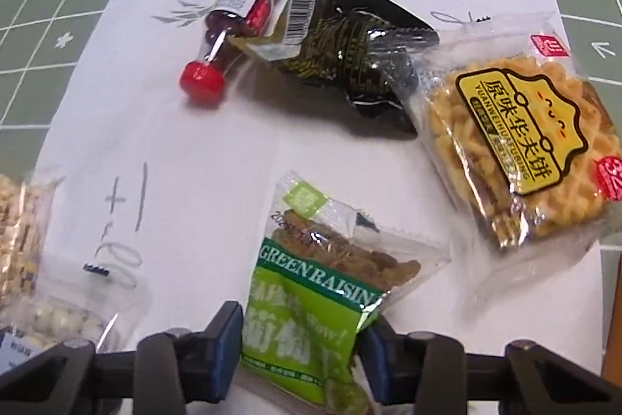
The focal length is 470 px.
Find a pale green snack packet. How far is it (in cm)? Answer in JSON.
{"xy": [327, 267], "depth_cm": 12.8}
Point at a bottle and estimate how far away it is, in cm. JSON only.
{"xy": [240, 12], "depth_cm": 21.7}
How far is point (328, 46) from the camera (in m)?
0.210
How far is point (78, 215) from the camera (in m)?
0.218
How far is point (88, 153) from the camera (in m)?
0.232
